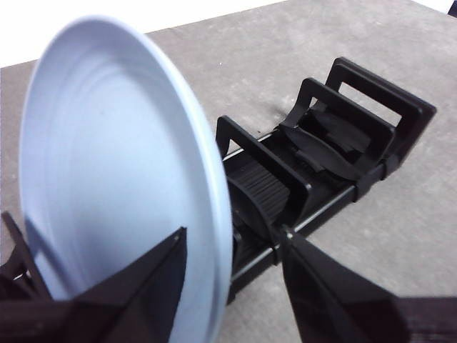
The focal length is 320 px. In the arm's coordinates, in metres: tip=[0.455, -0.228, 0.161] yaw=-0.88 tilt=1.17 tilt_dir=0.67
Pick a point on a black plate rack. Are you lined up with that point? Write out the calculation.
Black plate rack: pixel (357, 143)
Where the gripper would land if lowered straight down: (233, 237)
Gap right in the image ≈ 0.135 m
Gap up in the image ≈ 0.190 m
Image right, in the arm's axes = (cos(yaw), sin(yaw)) = (cos(-0.88), sin(-0.88)) = (0.637, -0.771)
Image up, in the arm's axes = (-sin(yaw), cos(yaw)) = (0.771, 0.637)
Move = gap right · image right + gap up · image up = 0.135 · (0.637, -0.771) + 0.190 · (0.771, 0.637) = (0.232, 0.017) m
Target = tip + move = (0.455, -0.228) + (0.232, 0.017) = (0.687, -0.211) m
Distance to move = √(0.232² + 0.017²) = 0.233 m
Lined up (within 0.02 m)? 0.233 ≥ 0.02, so no
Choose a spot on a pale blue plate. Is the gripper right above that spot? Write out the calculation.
Pale blue plate: pixel (106, 143)
Where the gripper would land if lowered straight down: (233, 237)
Gap right in the image ≈ -0.077 m
Gap up in the image ≈ 0.081 m
Image right, in the arm's axes = (cos(yaw), sin(yaw)) = (cos(-0.88), sin(-0.88)) = (0.637, -0.771)
Image up, in the arm's axes = (-sin(yaw), cos(yaw)) = (0.771, 0.637)
Move = gap right · image right + gap up · image up = -0.077 · (0.637, -0.771) + 0.081 · (0.771, 0.637) = (0.013, 0.111) m
Target = tip + move = (0.455, -0.228) + (0.013, 0.111) = (0.468, -0.117) m
Distance to move = √(0.013² + 0.111²) = 0.112 m
Lined up (within 0.02 m)? 0.112 ≥ 0.02, so no
